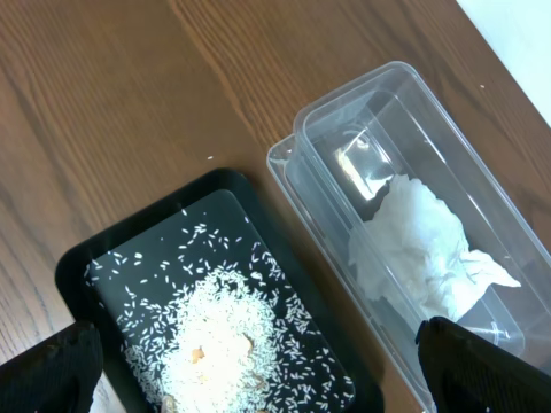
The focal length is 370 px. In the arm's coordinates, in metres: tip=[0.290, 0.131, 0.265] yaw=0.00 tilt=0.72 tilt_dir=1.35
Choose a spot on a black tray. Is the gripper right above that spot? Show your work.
Black tray: pixel (125, 239)
Spot straight below the gripper: (200, 308)
Error right in the image: about -0.074 m
Error up in the image: about 0.064 m
Image right, in the arm's axes = (cos(yaw), sin(yaw)) = (cos(0.00), sin(0.00)) = (1.000, 0.000)
Image up, in the arm's axes = (-sin(yaw), cos(yaw)) = (0.000, 1.000)
Move = error right * image right + error up * image up = -0.074 * (1.000, 0.000) + 0.064 * (0.000, 1.000) = (-0.074, 0.064) m
Goal = tip + move = (0.290, 0.131) + (-0.074, 0.064) = (0.216, 0.195) m
Length of the move = sqrt((-0.074)^2 + 0.064^2) = 0.098 m
Lined up (within 0.02 m)? 0.098 >= 0.02, so no
